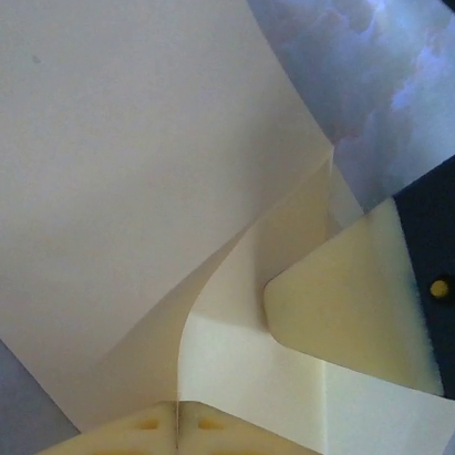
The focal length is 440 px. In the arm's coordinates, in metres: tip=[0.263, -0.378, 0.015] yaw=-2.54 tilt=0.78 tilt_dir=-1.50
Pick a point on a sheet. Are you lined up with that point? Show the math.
Sheet: at (73, 163)
Going straight down, the gripper lands at: (172, 396)
Gap right in the picture ≈ -0.025 m
Gap up in the picture ≈ 0.050 m
Picture right, in the arm's axes = (cos(yaw), sin(yaw)) = (cos(-2.54), sin(-2.54)) = (-0.824, -0.566)
Picture up, in the arm's axes = (-sin(yaw), cos(yaw)) = (0.566, -0.824)
Move = gap right × picture right + gap up × picture up = -0.025 × (-0.824, -0.566) + 0.050 × (0.566, -0.824) = (0.049, -0.027) m
Goal = tip + move = (0.263, -0.378) + (0.049, -0.027) = (0.312, -0.405) m
Distance to move = √(0.049² + (-0.027)²) = 0.056 m
Lined up (within 0.02 m)? 0.056 ≥ 0.02, so no
